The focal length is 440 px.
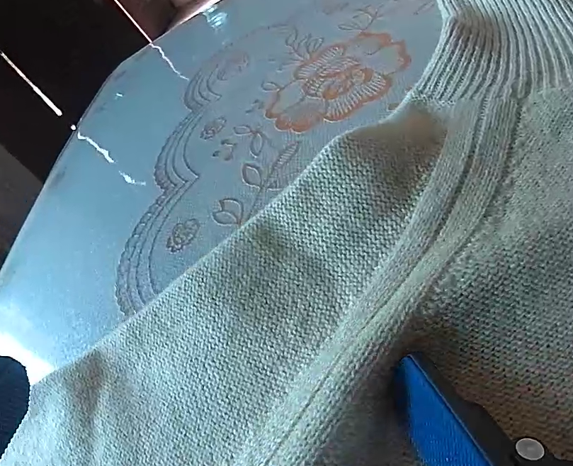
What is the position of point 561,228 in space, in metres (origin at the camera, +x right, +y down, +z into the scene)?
(0.081, -0.001, 0.109)

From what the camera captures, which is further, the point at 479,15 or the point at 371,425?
the point at 479,15

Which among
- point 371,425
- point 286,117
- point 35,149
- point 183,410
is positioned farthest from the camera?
point 35,149

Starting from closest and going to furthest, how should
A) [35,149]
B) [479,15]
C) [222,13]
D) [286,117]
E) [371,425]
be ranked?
[371,425], [479,15], [286,117], [222,13], [35,149]

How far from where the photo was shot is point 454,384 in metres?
0.102

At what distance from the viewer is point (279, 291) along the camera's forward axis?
0.140 metres

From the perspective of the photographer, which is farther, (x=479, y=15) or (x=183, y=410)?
(x=479, y=15)

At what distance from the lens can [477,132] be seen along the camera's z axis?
0.478 ft

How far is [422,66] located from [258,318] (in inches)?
5.64

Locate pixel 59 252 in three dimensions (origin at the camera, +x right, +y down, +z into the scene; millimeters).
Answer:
(-160, 14, 278)

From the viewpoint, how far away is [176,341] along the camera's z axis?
0.482ft

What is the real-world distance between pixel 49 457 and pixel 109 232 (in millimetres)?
148

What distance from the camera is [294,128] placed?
0.219 meters

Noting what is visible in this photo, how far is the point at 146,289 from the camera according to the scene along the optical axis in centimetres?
19.6

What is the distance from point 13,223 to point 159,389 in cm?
259.7

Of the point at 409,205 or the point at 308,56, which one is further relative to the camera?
the point at 308,56

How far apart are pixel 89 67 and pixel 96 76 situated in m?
0.088

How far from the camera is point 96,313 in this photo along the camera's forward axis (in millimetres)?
207

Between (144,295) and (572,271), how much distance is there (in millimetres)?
175

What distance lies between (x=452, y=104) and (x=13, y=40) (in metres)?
3.174

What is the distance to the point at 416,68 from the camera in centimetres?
19.7

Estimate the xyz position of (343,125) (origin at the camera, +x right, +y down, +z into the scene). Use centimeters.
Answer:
(2.7, -4.9, 19.7)

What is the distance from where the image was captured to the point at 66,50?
252.4 centimetres
